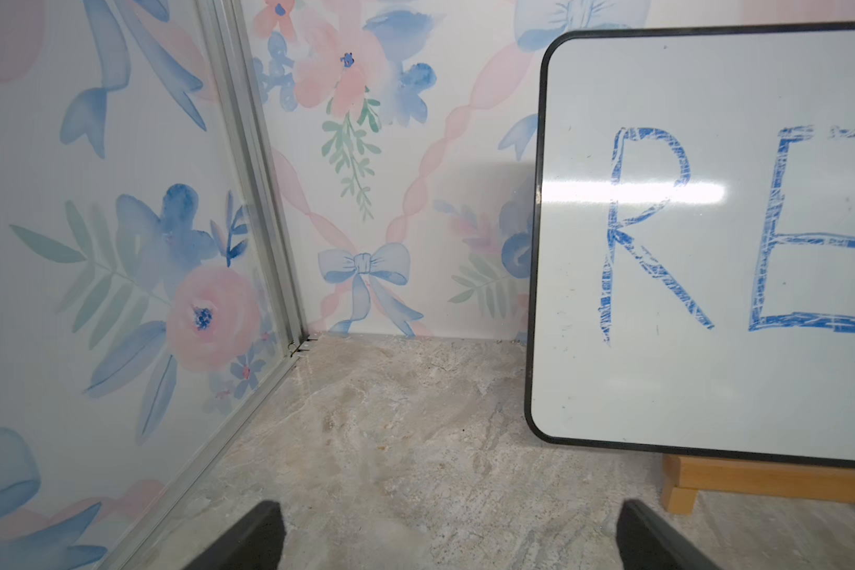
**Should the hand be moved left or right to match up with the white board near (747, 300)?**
Right

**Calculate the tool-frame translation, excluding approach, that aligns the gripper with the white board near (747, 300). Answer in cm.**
22.2 cm right; 2.2 cm down

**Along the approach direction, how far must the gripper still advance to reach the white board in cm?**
~17.7 cm

